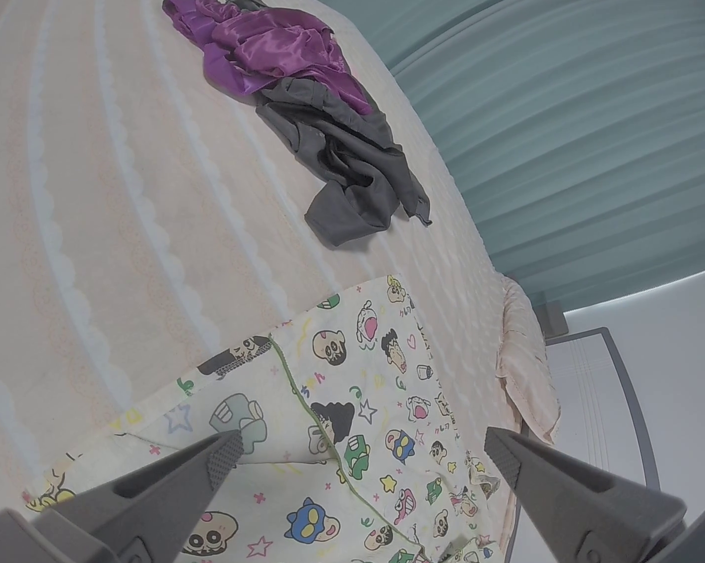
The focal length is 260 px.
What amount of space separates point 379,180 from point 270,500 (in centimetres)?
35.6

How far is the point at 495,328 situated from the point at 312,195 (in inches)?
28.17

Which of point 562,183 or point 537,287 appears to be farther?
point 537,287

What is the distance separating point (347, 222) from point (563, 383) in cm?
113.2

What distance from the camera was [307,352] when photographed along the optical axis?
0.237 m

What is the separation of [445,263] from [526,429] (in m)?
0.741

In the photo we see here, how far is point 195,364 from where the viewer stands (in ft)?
0.552

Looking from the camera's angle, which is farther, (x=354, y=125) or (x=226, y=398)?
(x=354, y=125)

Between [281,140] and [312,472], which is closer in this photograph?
[312,472]

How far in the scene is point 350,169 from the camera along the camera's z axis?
13.98 inches

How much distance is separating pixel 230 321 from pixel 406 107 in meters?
1.095

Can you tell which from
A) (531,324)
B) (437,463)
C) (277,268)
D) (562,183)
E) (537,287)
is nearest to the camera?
(277,268)

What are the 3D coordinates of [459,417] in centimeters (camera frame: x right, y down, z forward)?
(19.8, 24.9, 41.3)

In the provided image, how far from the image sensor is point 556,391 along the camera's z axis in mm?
754

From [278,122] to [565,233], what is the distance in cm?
153.2

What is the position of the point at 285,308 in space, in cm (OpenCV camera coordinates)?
(-6.5, 2.6, 24.5)

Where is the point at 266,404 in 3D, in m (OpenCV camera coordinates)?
(-0.073, 0.101, 0.194)

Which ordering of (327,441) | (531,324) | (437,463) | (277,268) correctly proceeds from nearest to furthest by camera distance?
(327,441) < (277,268) < (437,463) < (531,324)

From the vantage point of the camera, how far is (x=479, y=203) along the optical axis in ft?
4.435

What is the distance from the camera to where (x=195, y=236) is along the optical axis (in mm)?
202

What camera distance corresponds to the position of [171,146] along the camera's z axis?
0.206m

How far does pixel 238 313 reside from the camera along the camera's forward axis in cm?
20.9

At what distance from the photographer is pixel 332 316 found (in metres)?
0.279
